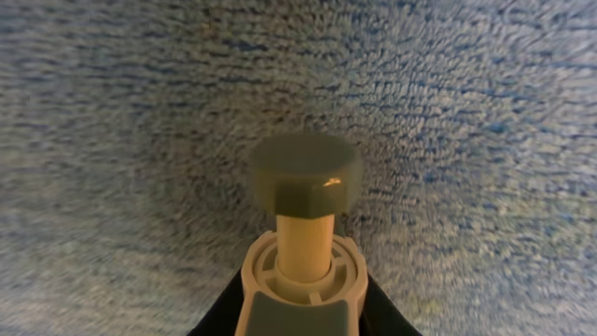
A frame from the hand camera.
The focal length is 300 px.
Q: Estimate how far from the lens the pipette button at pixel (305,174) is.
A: 2.6in
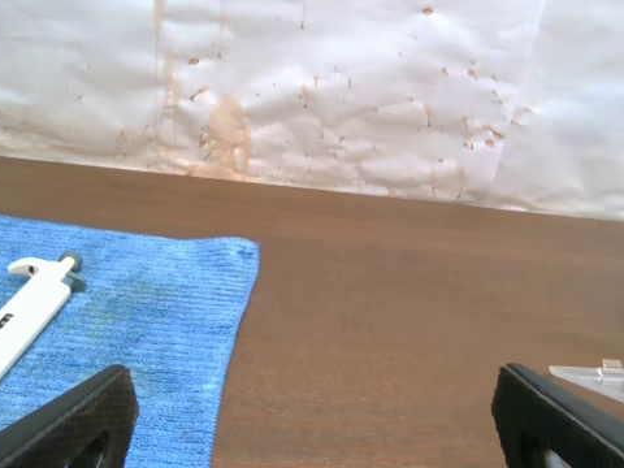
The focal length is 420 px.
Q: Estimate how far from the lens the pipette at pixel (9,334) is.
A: 11.5in
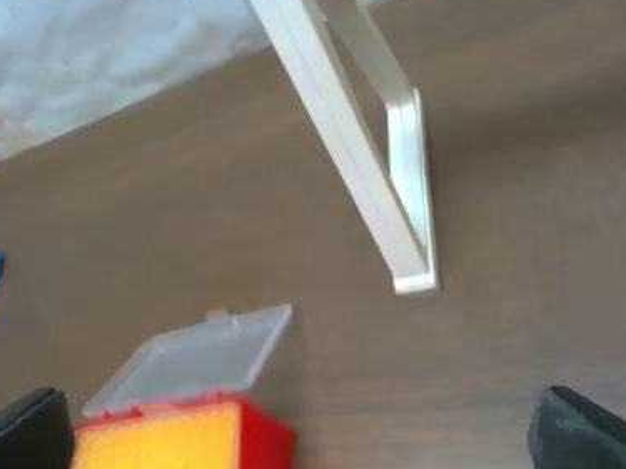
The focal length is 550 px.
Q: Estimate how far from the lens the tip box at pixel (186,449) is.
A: 11.1in
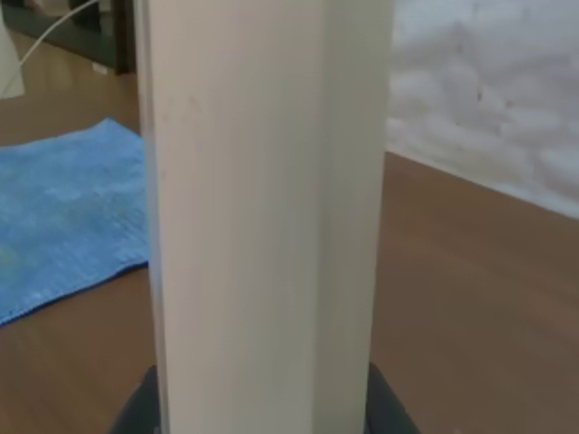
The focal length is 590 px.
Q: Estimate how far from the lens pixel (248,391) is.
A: 2.6in
